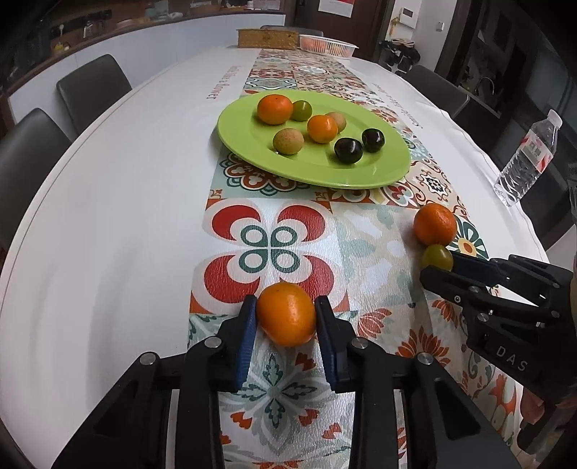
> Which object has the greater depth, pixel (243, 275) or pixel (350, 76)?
pixel (350, 76)
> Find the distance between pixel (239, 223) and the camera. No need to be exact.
16 centimetres
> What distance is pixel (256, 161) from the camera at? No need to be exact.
17 centimetres
